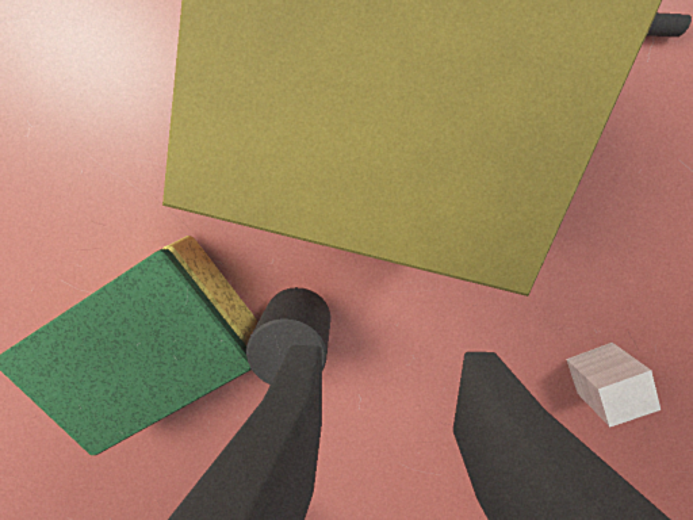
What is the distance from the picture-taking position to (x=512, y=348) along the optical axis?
0.160 m

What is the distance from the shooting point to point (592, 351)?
0.520 feet

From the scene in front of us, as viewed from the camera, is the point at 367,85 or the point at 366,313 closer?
the point at 367,85

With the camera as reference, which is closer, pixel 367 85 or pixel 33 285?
pixel 367 85

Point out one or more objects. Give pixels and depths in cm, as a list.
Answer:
- sponge (136, 348): 13.0 cm
- cylinder (287, 328): 12.1 cm
- box (398, 122): 6.6 cm
- block (613, 383): 14.0 cm

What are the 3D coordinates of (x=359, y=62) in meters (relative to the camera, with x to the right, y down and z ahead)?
(0.002, -0.037, 0.063)

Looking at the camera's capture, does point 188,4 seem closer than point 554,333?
Yes

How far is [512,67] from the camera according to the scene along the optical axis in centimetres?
6.3

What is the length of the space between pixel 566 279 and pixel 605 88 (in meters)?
0.106

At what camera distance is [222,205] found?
71 mm

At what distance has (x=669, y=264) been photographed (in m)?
0.147

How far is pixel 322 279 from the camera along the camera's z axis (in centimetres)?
15.0

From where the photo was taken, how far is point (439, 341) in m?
0.159

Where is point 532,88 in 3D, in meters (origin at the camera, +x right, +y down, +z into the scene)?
(0.035, -0.032, 0.064)

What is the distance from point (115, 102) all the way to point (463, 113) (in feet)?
0.430

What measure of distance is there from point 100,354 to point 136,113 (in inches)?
3.69

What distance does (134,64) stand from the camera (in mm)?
125

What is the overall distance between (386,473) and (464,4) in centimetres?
20.2
